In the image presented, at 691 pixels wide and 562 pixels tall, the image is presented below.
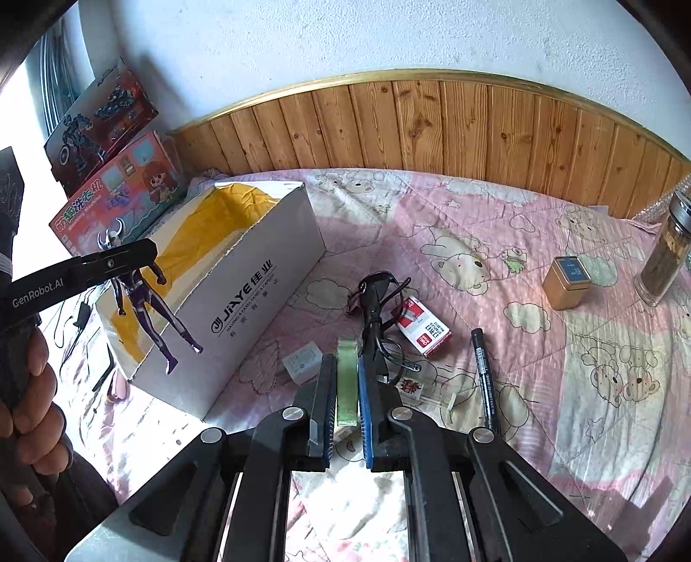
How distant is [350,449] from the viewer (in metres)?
0.219

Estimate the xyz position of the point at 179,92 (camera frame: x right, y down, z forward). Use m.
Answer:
(-0.516, -0.622, 0.525)

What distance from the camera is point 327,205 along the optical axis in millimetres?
489

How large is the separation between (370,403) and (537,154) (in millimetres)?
547

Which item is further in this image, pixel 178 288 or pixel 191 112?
pixel 191 112

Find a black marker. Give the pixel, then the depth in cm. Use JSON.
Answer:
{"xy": [484, 372], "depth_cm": 22.9}

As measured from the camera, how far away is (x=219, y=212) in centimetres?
44.4

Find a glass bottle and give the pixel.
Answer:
(665, 255)

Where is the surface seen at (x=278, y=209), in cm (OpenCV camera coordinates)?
(-7.8, -9.6, 29.1)

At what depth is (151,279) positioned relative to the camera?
35.5 cm

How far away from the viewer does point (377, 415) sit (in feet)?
0.262

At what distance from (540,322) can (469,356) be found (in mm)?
105

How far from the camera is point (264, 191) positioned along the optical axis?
0.365 meters

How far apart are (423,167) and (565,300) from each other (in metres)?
0.396

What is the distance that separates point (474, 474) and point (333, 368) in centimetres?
7.3

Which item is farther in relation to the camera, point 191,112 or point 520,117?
point 191,112

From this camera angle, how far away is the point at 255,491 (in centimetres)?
4.8

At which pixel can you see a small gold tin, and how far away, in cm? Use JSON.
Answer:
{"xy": [566, 281], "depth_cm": 22.8}

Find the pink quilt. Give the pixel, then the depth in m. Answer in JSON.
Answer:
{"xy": [562, 368], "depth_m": 0.212}

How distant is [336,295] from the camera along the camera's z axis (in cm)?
34.4

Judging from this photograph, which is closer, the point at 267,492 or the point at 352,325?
the point at 267,492
